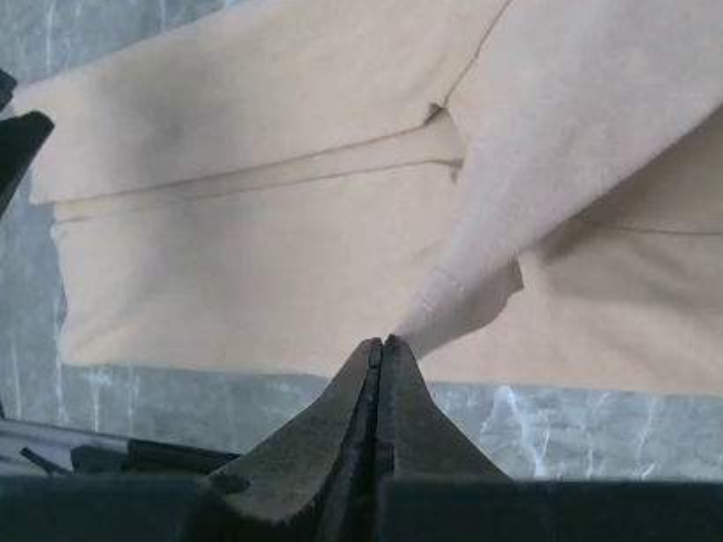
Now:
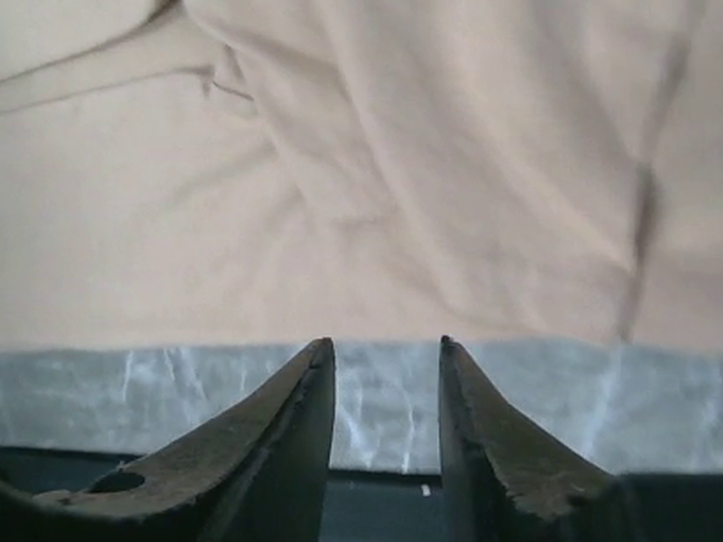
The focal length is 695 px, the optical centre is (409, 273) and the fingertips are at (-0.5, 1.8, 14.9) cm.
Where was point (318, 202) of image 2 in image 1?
[531, 272]
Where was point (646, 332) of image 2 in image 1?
out of view
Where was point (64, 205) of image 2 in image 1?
[318, 258]
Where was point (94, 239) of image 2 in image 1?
[339, 286]
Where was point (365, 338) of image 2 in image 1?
[560, 385]
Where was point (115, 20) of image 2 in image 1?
[390, 122]
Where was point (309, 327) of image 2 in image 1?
[513, 372]
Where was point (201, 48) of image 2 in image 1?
[456, 146]
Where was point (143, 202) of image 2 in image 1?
[386, 260]
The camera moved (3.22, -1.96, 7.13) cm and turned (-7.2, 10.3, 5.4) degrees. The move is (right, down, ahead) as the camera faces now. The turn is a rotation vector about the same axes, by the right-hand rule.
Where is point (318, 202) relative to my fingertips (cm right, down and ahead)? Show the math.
In image 1: (531, 272)
Lens distortion: small
With the camera's turn undone = (531, 272) rotated by (7.2, -10.3, -5.4) degrees = (401, 179)
Parallax in x = 401 − 318 = 83 px
Pixels from centre = 401 − 409 = -8 px
Depth = (focal length × move right − pixels from centre × move ahead) / parallax = (695 × 3.22 − (-8) × 7.13) / 83 = (2237.9 − (-57.04)) / 83 = 2294.94 / 83 = 27.6 cm
Right of the camera = (x − centre x) × depth / focal length = (318 − 409) × 27.6 / 695 = -3.6 cm
Down from the camera = (y − centre y) × depth / focal length = (202 − 273) × 27.6 / 695 = -2.8 cm
From the fingertips = (right, down, depth) − fingertips = (-3.6, -2.8, 27.6) − (-0.5, 1.8, 14.9) = (-3.1, -4.6, 12.7) cm
Between the fingers? no
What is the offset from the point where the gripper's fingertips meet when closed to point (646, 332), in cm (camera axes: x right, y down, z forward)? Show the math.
In image 1: out of view, so can't triangulate
Estimated depth ≈ 23.9 cm
Right of the camera = (x − centre x) × depth / focal length = (646 − 409) × 23.9 / 695 = 8.2 cm
Down from the camera = (y − centre y) × depth / focal length = (332 − 273) × 23.9 / 695 = 2.0 cm
From the fingertips = (right, down, depth) − fingertips = (8.2, 2.0, 23.9) − (-0.5, 1.8, 14.9) = (8.7, 0.2, 9.0) cm
Between the fingers? no
